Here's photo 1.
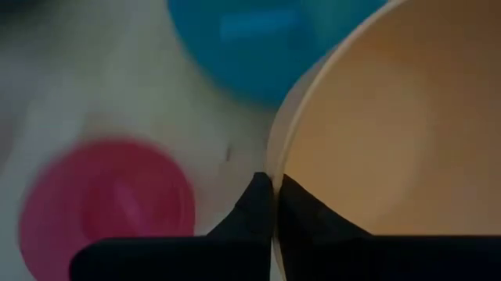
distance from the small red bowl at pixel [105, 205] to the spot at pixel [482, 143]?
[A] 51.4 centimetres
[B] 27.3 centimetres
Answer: B
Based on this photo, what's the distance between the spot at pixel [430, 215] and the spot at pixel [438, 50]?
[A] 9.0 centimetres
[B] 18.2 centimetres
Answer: A
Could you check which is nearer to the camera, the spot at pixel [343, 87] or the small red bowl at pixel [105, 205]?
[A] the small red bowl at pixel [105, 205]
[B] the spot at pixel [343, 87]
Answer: B
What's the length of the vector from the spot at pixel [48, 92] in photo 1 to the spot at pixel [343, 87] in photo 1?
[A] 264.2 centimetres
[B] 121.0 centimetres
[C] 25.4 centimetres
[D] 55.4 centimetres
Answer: C
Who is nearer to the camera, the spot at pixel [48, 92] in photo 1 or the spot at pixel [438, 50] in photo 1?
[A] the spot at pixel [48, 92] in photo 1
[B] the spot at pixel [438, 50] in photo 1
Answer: B
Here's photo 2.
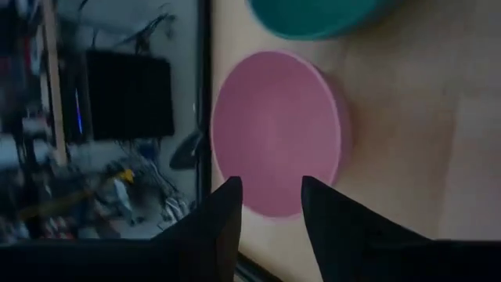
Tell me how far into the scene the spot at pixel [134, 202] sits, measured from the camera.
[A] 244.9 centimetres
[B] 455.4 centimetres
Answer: A
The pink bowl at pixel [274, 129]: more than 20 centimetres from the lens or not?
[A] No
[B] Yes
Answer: B
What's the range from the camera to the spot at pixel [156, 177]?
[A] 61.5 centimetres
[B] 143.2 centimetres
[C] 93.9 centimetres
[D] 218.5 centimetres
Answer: D
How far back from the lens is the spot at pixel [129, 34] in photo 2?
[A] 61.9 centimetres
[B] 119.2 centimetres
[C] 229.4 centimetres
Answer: C
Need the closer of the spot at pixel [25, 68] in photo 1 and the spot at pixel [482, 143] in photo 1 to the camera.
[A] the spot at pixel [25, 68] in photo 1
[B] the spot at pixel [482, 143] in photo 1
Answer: B
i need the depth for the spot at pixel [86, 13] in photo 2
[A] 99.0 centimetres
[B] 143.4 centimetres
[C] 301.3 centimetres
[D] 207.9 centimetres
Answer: D
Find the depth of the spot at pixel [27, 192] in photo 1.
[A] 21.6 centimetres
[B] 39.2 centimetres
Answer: A
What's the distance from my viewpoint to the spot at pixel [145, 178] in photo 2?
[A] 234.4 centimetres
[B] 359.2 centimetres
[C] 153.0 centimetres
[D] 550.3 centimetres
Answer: A
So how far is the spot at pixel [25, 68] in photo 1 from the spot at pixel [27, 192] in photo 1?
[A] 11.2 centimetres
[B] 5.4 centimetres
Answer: A
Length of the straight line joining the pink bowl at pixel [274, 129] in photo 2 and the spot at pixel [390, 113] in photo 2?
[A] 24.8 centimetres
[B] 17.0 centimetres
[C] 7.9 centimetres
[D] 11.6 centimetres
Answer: D
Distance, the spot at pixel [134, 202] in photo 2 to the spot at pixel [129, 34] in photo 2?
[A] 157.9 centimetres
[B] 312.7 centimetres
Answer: A
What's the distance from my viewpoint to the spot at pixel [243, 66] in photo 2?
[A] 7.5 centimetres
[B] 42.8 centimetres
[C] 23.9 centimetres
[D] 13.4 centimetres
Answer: C
